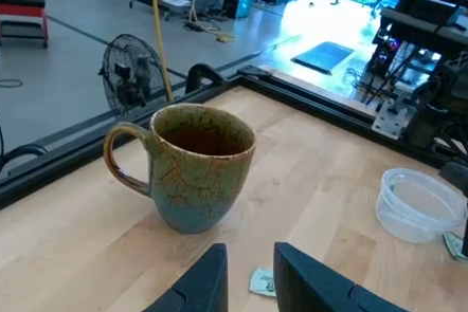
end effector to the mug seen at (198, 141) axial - 282 mm.
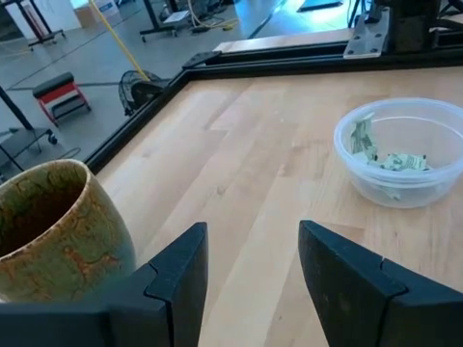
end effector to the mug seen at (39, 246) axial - 60 mm.
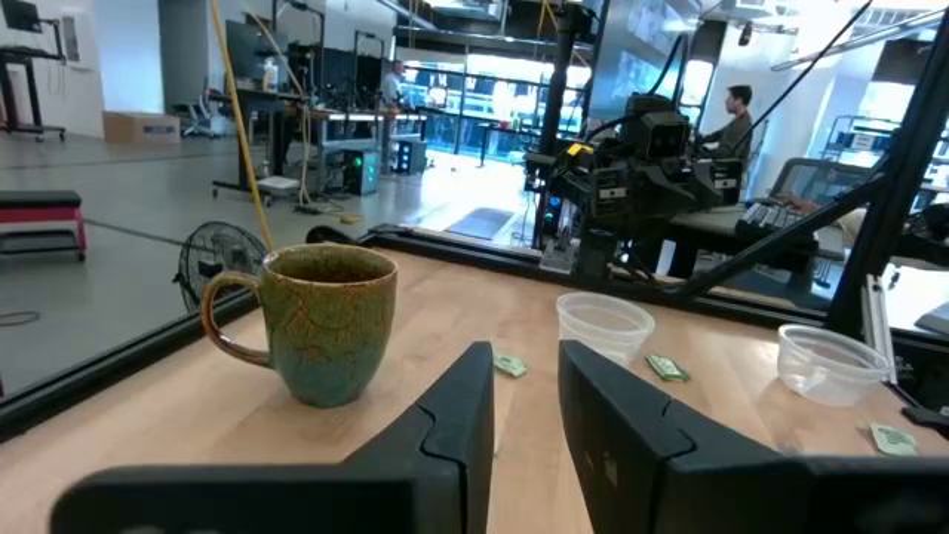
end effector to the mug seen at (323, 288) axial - 220 mm.
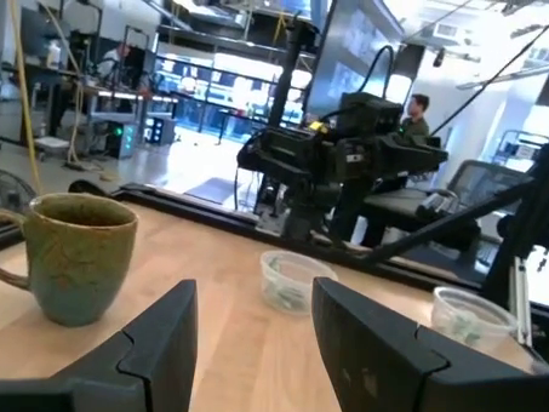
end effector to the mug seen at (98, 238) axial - 231 mm.
